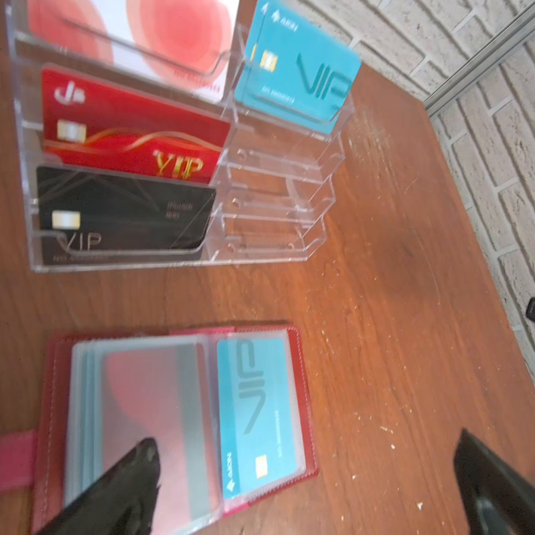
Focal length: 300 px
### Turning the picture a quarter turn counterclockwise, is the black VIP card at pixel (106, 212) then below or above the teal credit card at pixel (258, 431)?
Below.

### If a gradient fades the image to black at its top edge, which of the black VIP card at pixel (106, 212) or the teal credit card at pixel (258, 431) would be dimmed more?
The black VIP card.

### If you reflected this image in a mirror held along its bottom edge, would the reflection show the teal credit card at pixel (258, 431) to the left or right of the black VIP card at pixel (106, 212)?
Right.

